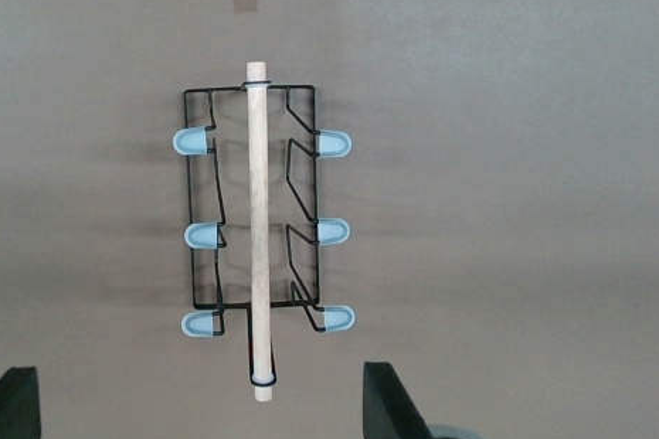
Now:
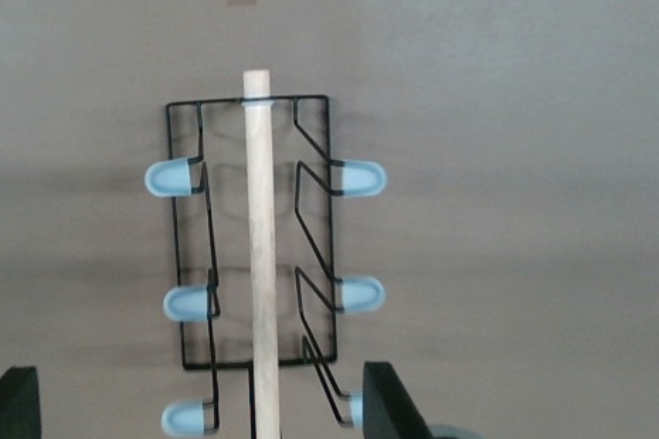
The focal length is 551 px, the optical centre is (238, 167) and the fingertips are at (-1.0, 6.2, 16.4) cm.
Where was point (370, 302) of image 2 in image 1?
[340, 237]
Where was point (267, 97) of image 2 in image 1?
[264, 80]
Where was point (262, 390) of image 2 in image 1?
[257, 296]
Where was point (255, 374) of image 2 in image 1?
[253, 285]
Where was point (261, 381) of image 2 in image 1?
[256, 290]
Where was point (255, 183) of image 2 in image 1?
[254, 142]
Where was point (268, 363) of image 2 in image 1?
[262, 276]
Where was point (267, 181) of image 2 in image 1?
[262, 142]
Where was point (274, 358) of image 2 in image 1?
[266, 275]
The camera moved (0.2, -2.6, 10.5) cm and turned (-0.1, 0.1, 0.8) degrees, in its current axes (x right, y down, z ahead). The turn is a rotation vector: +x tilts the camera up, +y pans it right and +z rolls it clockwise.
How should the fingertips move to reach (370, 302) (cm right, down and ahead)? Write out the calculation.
Same point in image 1: (340, 237)
Lens distortion: small
Without the rotation = (340, 237) rotated by (0.1, -0.1, -0.8) degrees = (340, 235)
Shift in y = 235 − 302 = -67 px
Pixels from centre = 235 − 167 = 68 px
Depth = (focal length × move down − pixels from centre × move ahead) ÷ shift = (551 × (-2.6) − 68 × 10.5) ÷ (-67) = (-1432.6 − 714) ÷ (-67) = -2146.6 ÷ (-67) = 32.0 cm
Right of the camera = (x − centre x) × depth ÷ focal length = (370 − 238) × 32.0 ÷ 551 = 7.7 cm
Down from the camera = (y − centre y) × depth ÷ focal length = (302 − 167) × 32.0 ÷ 551 = 7.8 cm
From the fingertips = (right, down, depth) − fingertips = (7.7, 7.8, 32.0) − (-1.0, 6.2, 16.4) = (8.7, 1.6, 15.6) cm
Between the fingers? no
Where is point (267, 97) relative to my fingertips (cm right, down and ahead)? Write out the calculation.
Same point in image 1: (264, 80)
Lens distortion: small
Without the rotation = (264, 80) rotated by (0.1, -0.1, -0.8) degrees = (262, 79)
Shift in y = 79 − 97 = -18 px
Pixels from centre = 79 − 167 = -88 px
Depth = (focal length × move down − pixels from centre × move ahead) ÷ shift = (551 × (-2.6) − (-88) × 10.5) ÷ (-18) = (-1432.6 − (-924)) ÷ (-18) = -508.6 ÷ (-18) = 28.3 cm
Right of the camera = (x − centre x) × depth ÷ focal length = (267 − 238) × 28.3 ÷ 551 = 1.5 cm
Down from the camera = (y − centre y) × depth ÷ focal length = (97 − 167) × 28.3 ÷ 551 = -3.6 cm
From the fingertips = (right, down, depth) − fingertips = (1.5, -3.6, 28.3) − (-1.0, 6.2, 16.4) = (2.5, -9.8, 11.9) cm
Between the fingers? no
